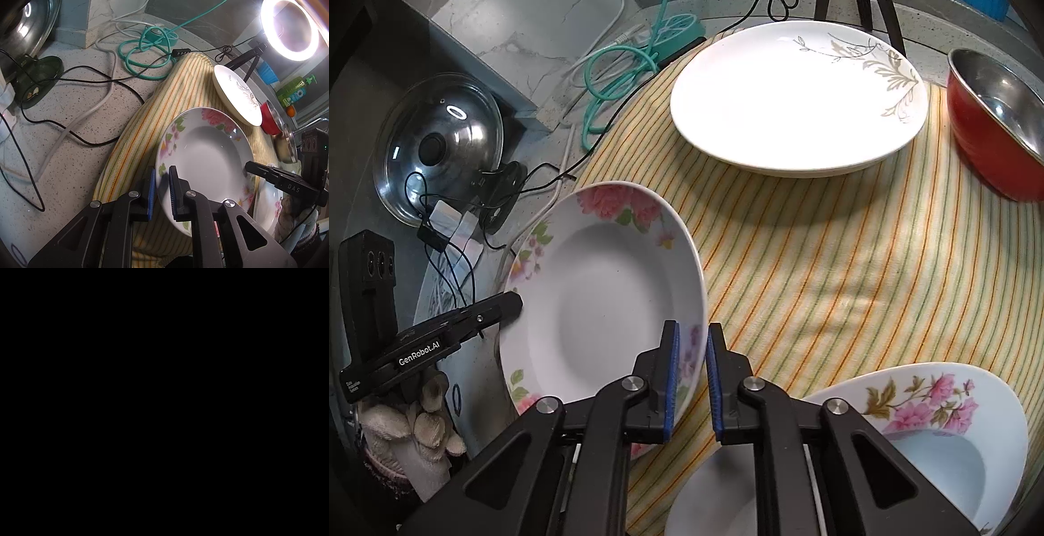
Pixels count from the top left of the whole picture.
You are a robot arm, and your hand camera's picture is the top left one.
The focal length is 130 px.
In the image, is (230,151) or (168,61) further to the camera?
(168,61)

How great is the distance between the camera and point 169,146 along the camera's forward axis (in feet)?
0.443

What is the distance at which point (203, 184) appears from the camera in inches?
6.15

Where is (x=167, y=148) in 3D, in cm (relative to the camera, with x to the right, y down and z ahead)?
(0.6, 1.2, 13.3)

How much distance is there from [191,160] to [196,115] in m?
0.060

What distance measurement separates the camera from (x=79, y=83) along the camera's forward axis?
0.580 feet

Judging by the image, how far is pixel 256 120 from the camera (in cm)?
24.7

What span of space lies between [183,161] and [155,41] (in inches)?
12.45

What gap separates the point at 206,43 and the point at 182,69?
27.8cm

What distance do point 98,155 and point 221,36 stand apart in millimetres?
515

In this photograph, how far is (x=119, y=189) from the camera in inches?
4.80

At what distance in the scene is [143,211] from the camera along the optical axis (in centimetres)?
6.8

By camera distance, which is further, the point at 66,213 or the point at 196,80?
the point at 196,80

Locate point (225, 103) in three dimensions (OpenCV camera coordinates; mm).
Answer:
(122, -65, 218)

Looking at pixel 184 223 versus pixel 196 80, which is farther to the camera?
pixel 196 80

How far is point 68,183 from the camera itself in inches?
4.89

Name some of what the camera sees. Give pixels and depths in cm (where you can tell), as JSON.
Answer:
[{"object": "steel bowl", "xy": [287, 146]}, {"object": "desk", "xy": [85, 165], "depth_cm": 14.2}]

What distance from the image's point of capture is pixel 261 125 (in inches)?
11.35
